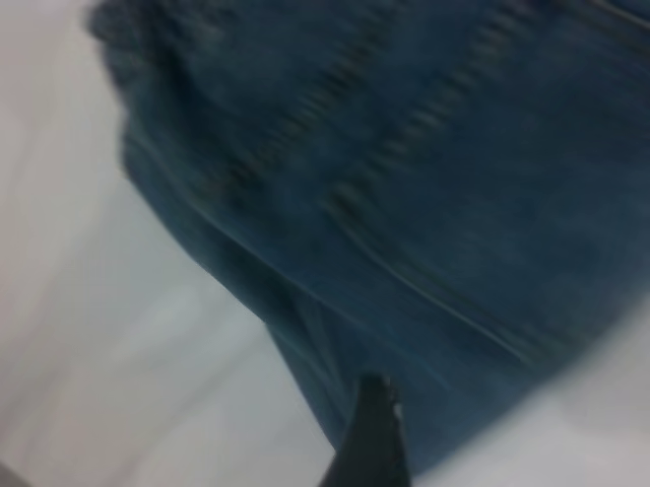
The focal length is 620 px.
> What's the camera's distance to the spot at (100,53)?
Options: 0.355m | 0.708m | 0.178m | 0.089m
0.355m
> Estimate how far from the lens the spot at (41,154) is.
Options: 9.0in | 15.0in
15.0in
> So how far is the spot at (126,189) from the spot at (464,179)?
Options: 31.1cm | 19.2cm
19.2cm
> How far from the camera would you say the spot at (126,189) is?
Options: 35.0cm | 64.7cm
35.0cm
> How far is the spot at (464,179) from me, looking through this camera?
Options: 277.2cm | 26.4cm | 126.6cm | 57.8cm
26.4cm
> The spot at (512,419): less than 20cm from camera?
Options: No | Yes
No
